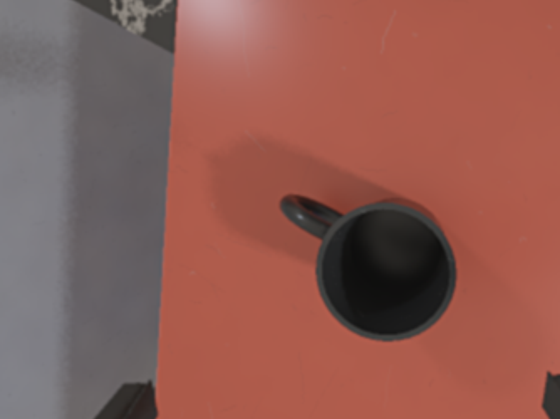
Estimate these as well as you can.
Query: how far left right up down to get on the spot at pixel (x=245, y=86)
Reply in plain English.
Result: You point straight at the spot at pixel (x=245, y=86) after moving 67 mm left and 67 mm up.
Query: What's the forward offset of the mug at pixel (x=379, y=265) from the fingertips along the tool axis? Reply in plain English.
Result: The remaining forward travel before the fingers are even with the mug at pixel (x=379, y=265) is 175 mm.
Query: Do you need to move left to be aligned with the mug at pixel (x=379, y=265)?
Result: no
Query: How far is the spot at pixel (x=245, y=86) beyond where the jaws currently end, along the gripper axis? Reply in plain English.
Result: In the pointing direction, the distance still to close between the jaws and the spot at pixel (x=245, y=86) is 223 mm.
